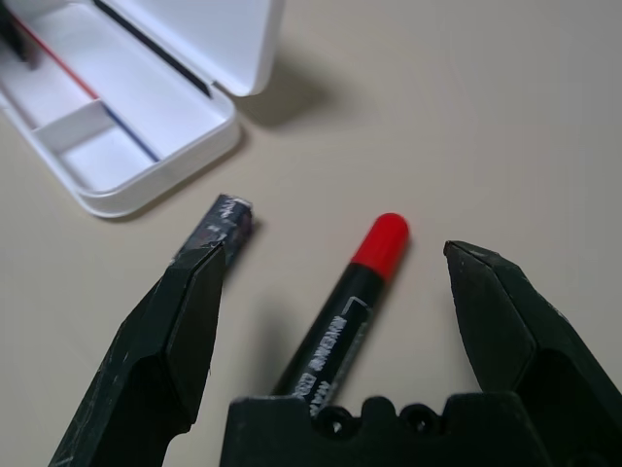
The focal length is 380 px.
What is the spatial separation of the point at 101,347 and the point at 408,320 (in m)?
0.119

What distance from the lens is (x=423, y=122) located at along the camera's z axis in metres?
0.211

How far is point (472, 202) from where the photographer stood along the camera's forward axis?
7.20 inches

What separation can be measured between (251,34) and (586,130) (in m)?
0.188

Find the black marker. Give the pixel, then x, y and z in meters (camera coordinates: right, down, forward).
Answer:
(345, 311), at (0.015, 0.029, 0.139)

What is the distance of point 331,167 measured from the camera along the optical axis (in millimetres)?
193

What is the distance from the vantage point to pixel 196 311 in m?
0.093

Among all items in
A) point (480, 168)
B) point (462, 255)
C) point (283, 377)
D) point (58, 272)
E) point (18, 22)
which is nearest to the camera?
point (462, 255)

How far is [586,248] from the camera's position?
17.1cm

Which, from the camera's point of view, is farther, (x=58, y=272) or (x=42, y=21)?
(x=42, y=21)

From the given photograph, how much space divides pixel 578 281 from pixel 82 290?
209 millimetres

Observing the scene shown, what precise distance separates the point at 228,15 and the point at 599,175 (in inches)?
8.02

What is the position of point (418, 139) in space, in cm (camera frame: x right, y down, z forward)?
(6.1, -5.0, 20.4)

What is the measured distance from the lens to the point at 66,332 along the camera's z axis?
0.147 metres

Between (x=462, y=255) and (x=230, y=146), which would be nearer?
(x=462, y=255)

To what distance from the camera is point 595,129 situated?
0.210 meters

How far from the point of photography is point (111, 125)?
0.202 m

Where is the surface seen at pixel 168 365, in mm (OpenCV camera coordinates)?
(-27, 26, 76)
